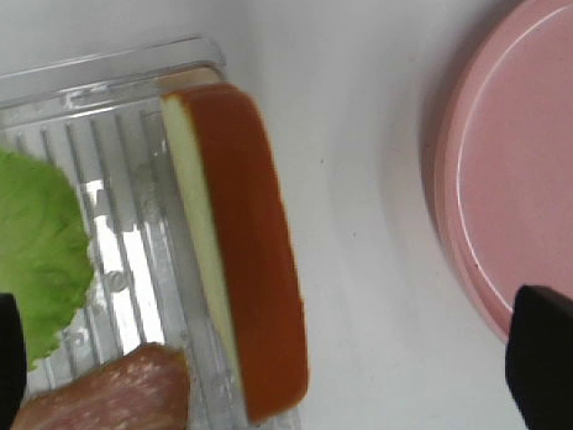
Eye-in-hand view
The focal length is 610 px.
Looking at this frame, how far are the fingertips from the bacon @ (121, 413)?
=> 19.3 cm
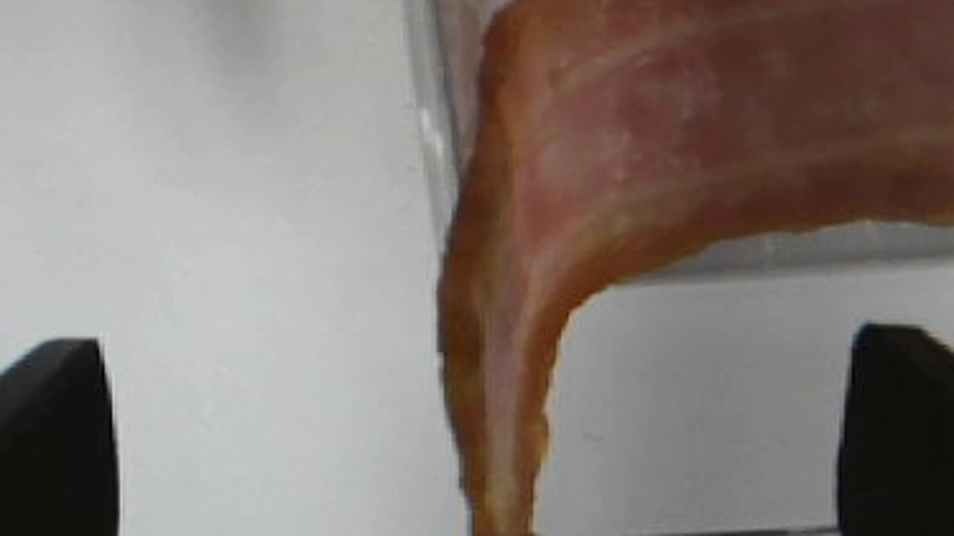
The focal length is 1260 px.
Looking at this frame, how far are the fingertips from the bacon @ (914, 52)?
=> 7.8 cm
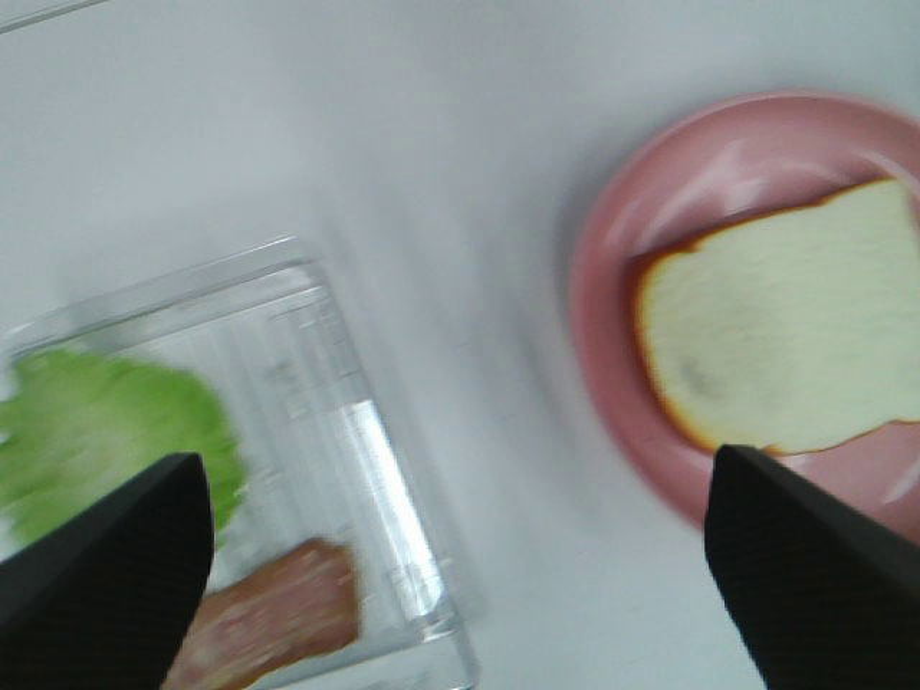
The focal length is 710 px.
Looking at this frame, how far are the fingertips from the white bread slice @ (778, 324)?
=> 22.7 cm
